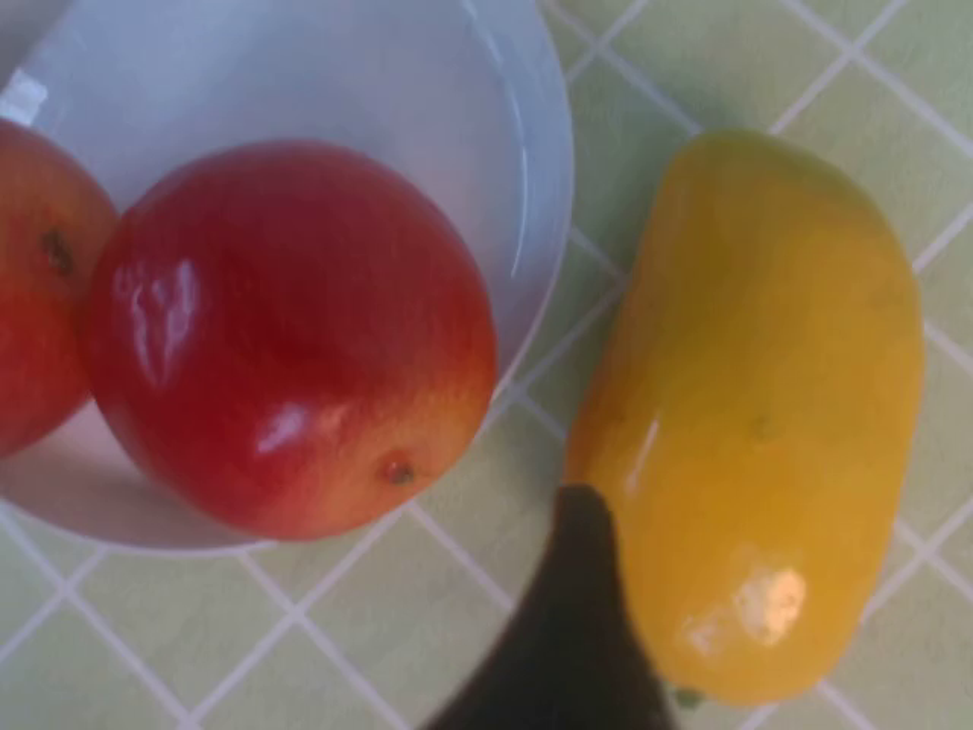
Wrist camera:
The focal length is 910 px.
### Can you estimate how wide the apple @ 292,338 actually is (inches)?
3.0 inches

### Which of the white plate and the apple @ 292,338 is at the front, depth-wise?
the apple

